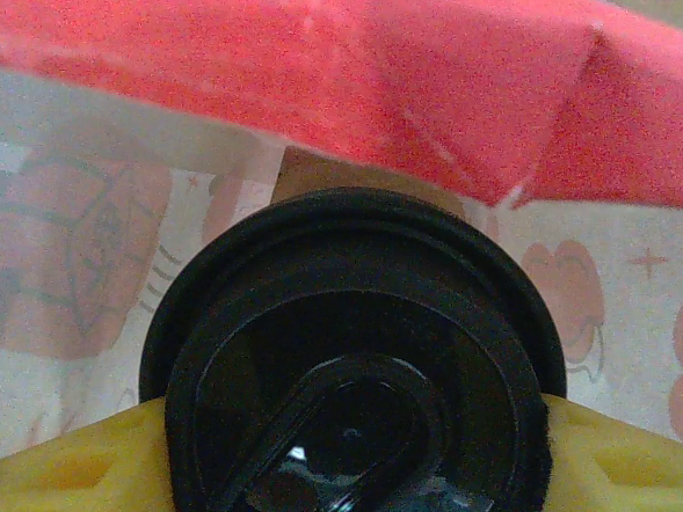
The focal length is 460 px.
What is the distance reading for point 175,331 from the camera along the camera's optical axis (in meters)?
0.09

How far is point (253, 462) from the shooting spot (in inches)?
3.09

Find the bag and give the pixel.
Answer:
[327,79]

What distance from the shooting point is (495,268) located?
8.9 centimetres

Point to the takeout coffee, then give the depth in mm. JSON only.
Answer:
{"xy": [350, 368], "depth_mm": 77}

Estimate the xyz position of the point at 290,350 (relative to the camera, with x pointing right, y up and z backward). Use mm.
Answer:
(-9, -16, -80)

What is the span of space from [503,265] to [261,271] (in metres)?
0.05

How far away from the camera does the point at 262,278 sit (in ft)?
0.25

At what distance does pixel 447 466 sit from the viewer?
0.267ft

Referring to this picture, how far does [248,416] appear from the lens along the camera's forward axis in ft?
0.26

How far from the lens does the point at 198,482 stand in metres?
0.08

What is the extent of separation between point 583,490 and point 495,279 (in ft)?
0.13

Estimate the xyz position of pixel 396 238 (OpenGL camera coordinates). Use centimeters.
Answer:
(1.0, 0.3, -8.7)

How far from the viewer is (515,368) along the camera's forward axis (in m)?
0.08

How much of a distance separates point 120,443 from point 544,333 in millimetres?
80

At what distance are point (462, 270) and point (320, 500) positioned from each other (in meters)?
0.05
